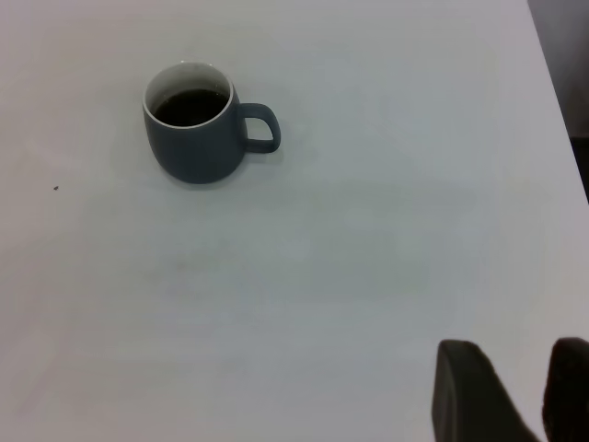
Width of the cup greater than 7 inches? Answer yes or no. no
